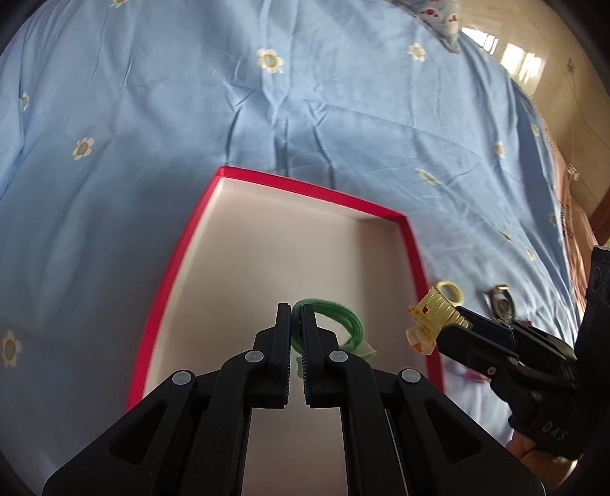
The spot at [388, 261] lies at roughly 0.23 meters from the camera.
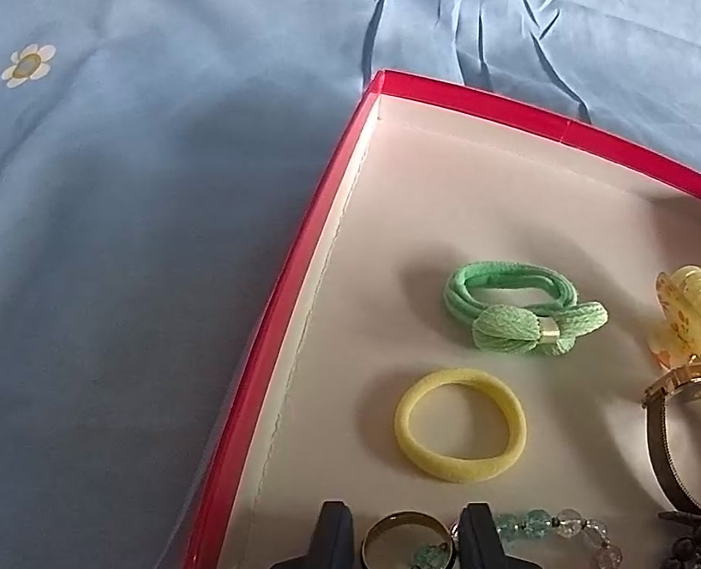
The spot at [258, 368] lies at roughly 0.12 meters from the camera.
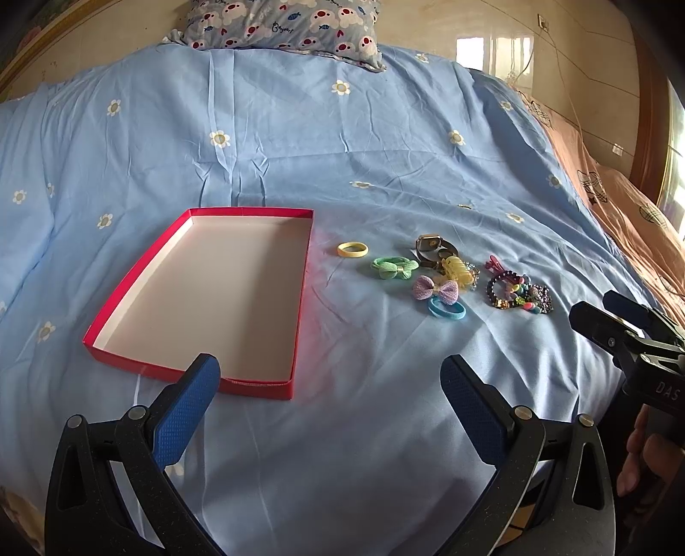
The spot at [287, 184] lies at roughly 0.50 meters from the camera.
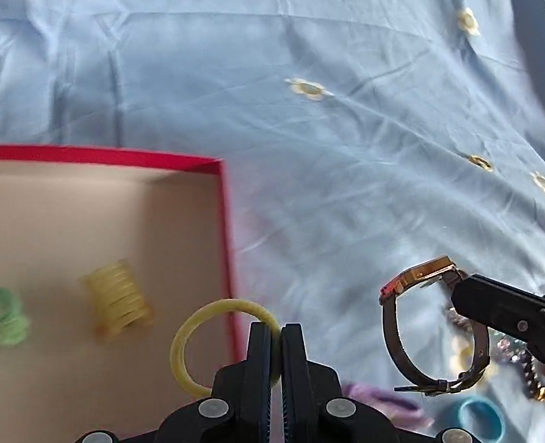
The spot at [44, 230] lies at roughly 0.21 meters from the camera.
